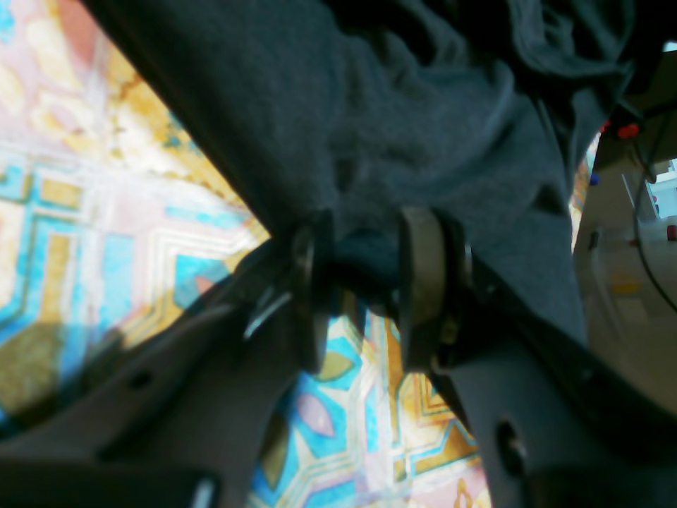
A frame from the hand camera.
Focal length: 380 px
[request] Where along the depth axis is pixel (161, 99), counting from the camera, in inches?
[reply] ~3.8 in
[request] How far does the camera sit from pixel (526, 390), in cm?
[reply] ~6.5 cm
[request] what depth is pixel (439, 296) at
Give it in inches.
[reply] ~3.4 in
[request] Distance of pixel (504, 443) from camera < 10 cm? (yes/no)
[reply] yes
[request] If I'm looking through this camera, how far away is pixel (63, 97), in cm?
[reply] ~8.6 cm
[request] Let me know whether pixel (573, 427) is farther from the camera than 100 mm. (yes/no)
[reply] no
